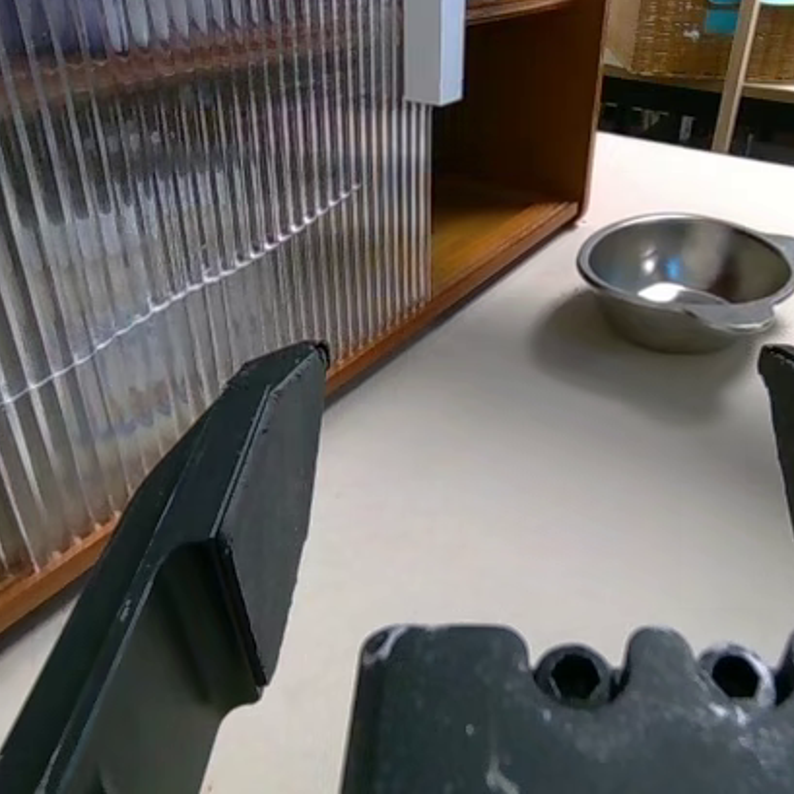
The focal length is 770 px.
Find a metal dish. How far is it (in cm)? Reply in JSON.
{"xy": [688, 284], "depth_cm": 48.6}
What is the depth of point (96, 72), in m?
0.224
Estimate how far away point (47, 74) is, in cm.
21.1
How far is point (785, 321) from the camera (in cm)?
45.9
